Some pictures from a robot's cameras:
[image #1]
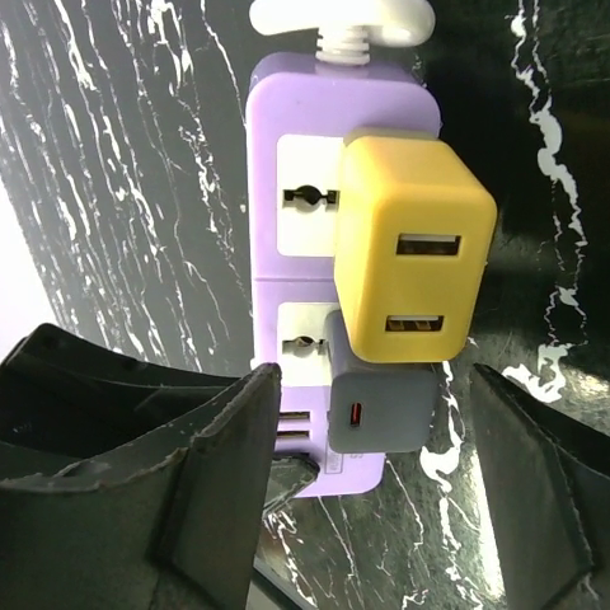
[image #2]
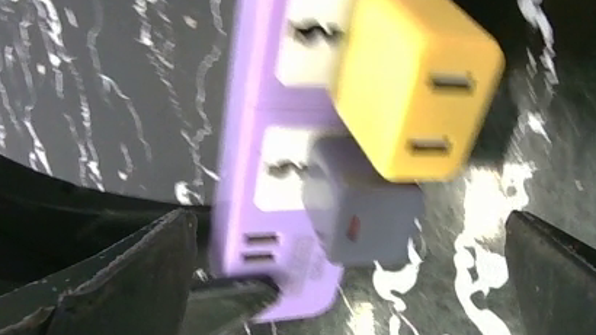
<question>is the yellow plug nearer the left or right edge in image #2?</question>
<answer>Right</answer>
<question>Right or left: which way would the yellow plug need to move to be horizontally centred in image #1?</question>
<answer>Left</answer>
